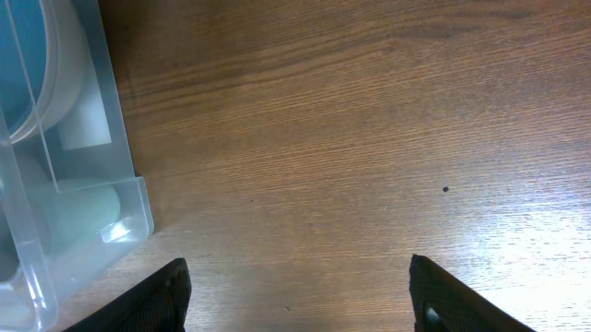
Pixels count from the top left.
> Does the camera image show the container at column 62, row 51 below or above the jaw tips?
above
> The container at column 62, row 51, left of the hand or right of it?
left
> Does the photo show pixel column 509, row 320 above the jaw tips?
no
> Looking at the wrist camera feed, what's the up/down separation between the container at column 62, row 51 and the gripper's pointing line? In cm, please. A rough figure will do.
up 5
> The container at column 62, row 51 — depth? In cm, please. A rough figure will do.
26
